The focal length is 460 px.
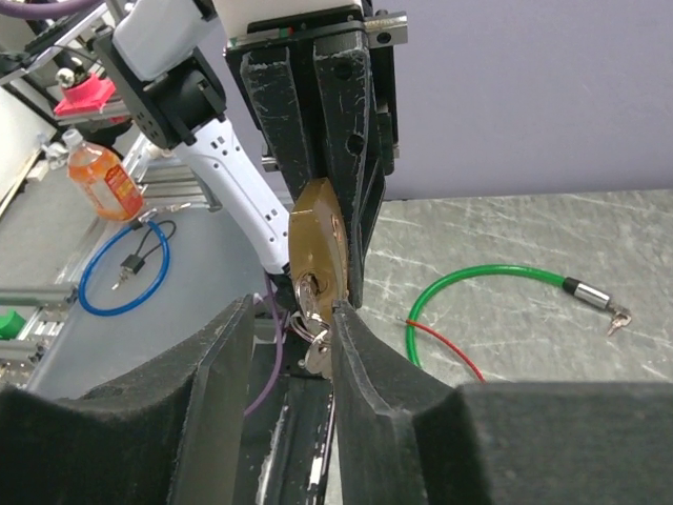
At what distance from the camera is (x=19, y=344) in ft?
2.415

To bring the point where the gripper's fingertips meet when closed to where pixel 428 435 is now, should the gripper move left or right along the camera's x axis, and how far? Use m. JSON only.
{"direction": "right", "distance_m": 0.023}

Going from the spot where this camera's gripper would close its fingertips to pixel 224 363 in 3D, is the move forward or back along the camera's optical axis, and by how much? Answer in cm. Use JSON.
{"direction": "back", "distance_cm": 5.2}

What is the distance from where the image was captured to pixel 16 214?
2.495 meters

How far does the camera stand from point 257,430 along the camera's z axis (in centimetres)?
59.4

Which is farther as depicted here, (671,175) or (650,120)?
(671,175)

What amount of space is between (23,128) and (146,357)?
2829 millimetres

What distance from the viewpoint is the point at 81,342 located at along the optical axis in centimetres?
73.9

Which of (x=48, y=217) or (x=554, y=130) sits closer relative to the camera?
(x=554, y=130)

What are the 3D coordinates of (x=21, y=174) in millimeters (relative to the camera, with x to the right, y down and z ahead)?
(-1962, -488, 2696)

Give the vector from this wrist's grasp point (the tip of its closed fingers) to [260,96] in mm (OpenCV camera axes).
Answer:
(-17, -84, 43)

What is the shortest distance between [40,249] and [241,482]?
220.5 cm

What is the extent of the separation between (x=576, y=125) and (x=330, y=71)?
0.669 m

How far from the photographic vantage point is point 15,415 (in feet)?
0.104

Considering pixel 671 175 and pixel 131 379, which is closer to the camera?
pixel 131 379

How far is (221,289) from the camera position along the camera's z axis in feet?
2.495

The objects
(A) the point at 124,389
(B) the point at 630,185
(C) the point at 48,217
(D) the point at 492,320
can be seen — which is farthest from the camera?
(C) the point at 48,217

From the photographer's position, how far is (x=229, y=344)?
10.1cm

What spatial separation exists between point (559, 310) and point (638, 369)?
0.362 ft

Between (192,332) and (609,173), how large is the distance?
73.1cm

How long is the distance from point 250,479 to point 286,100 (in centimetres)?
49.8

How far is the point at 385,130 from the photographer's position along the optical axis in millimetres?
238

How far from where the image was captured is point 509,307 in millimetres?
652

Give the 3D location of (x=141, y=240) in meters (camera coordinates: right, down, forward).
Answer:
(-0.387, -0.024, 0.877)

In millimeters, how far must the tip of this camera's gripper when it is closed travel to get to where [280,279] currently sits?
441

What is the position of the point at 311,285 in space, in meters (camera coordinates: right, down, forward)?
(-0.009, 0.012, 0.167)

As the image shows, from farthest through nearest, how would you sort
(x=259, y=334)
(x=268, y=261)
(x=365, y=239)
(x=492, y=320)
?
(x=259, y=334), (x=492, y=320), (x=268, y=261), (x=365, y=239)
